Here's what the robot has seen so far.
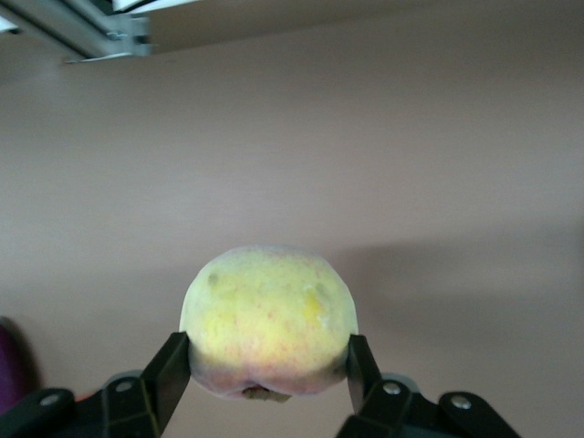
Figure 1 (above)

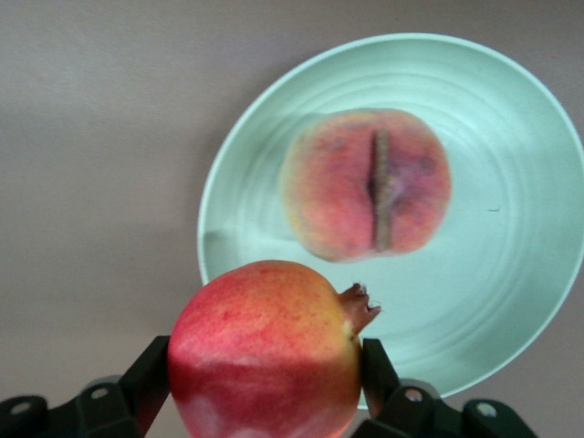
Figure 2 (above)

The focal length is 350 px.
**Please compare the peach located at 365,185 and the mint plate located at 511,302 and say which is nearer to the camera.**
Looks like the peach.

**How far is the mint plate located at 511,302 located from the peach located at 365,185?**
Around 6.3in.

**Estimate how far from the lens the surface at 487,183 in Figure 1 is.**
11.9in from the camera.

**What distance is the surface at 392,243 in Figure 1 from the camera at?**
Looks like 12.3in.

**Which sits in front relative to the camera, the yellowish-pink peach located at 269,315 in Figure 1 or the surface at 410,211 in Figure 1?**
That's the yellowish-pink peach located at 269,315 in Figure 1.

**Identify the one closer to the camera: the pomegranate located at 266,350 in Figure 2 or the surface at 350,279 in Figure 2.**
The pomegranate located at 266,350 in Figure 2, by the look of it.

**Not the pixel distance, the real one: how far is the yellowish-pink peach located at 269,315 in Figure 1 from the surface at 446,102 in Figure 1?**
Somewhere around 10.3in.

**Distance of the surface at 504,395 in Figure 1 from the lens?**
That's 11.8in.

